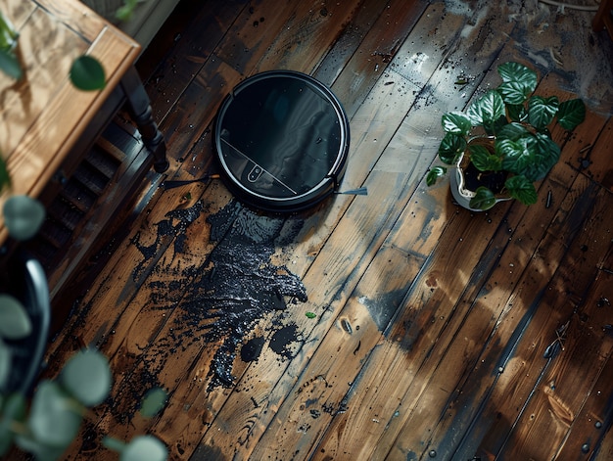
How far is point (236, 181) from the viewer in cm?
185

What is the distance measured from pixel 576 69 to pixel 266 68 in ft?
3.45

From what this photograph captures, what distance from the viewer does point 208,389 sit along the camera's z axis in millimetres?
1836

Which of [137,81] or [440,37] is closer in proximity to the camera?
[137,81]

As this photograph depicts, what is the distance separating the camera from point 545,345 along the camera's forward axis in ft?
6.22

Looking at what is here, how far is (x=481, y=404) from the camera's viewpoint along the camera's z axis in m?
1.87

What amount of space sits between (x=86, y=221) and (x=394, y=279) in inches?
37.6

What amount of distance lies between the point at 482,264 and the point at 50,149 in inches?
53.0

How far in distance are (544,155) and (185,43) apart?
120 cm

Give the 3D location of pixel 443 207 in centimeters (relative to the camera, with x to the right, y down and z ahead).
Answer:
(45, -7, 194)

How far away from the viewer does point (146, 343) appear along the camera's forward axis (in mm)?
1847

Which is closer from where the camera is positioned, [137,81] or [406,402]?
[137,81]

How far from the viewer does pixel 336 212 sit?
1928mm

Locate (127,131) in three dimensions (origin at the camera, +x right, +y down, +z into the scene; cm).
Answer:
(-51, -28, 167)

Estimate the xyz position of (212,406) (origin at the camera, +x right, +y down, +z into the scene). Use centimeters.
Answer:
(-29, 55, 183)

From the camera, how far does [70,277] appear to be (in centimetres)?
174

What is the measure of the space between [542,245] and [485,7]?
2.75 feet

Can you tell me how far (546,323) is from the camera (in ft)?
6.25

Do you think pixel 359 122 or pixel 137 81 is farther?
pixel 359 122

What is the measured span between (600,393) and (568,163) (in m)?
0.76

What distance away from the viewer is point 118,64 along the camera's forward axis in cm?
124
